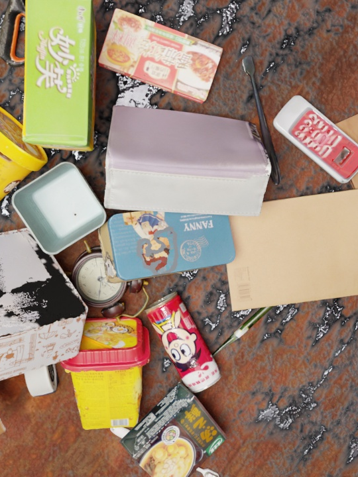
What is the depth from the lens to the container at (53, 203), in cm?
78.6
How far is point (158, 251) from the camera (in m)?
0.771
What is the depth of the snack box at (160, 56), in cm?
81.4
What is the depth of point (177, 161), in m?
0.731
